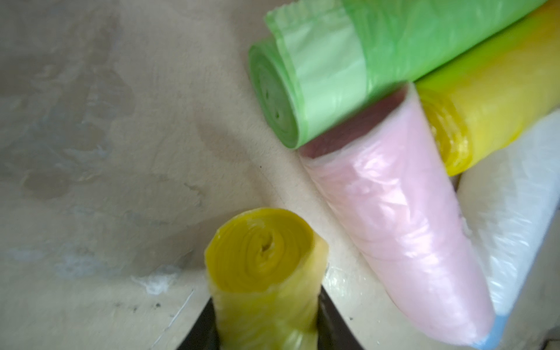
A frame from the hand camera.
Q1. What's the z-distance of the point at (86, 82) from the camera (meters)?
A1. 0.075 m

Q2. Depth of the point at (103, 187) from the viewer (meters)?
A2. 0.082 m

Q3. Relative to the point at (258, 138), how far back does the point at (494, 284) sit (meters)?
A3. 0.023 m

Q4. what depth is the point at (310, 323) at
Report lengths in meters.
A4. 0.071 m

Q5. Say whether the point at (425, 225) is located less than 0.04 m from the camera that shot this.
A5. no

